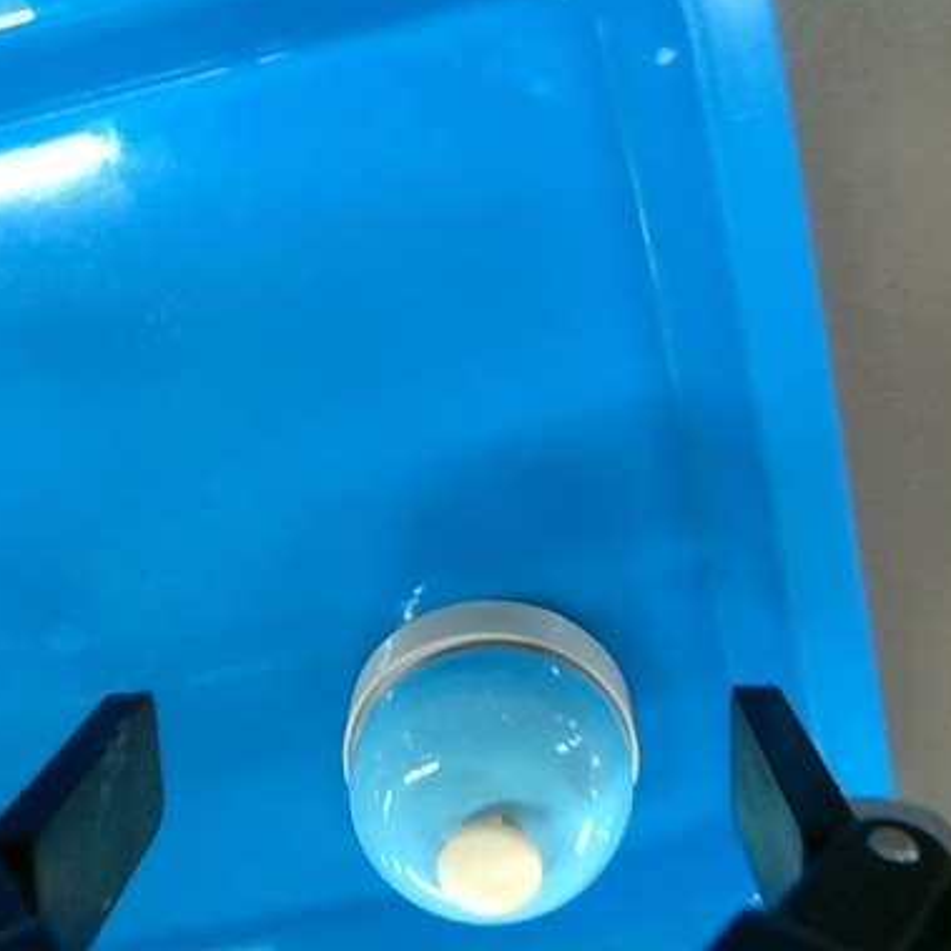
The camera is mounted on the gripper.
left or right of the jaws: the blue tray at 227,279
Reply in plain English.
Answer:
In the photo, the blue tray at 227,279 is found to the left of the gripper.
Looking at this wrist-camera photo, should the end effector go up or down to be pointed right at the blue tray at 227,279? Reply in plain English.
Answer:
To aim directly at the blue tray at 227,279, the end effector must shift, in its own camera frame, up.
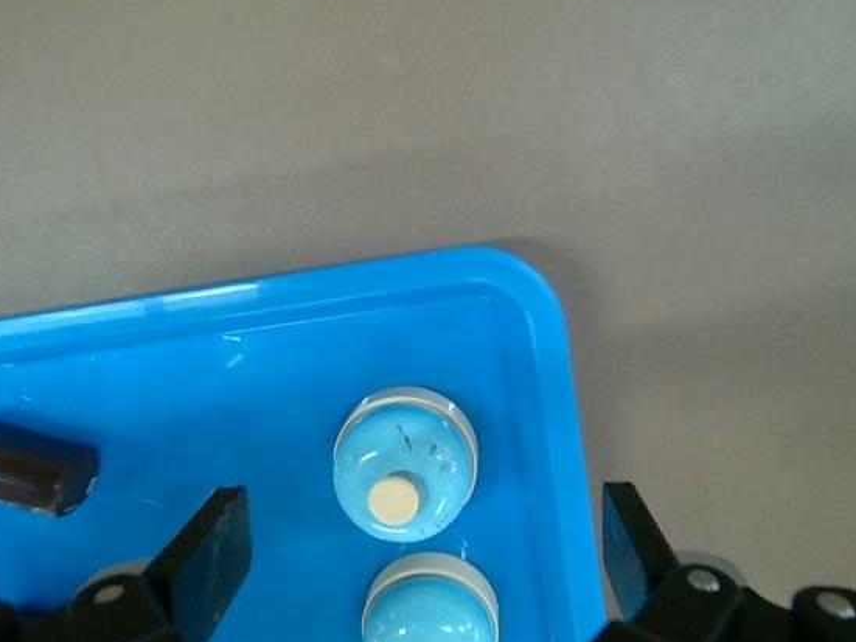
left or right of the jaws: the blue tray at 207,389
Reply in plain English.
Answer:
In the photo, the blue tray at 207,389 is found to the left of the gripper.
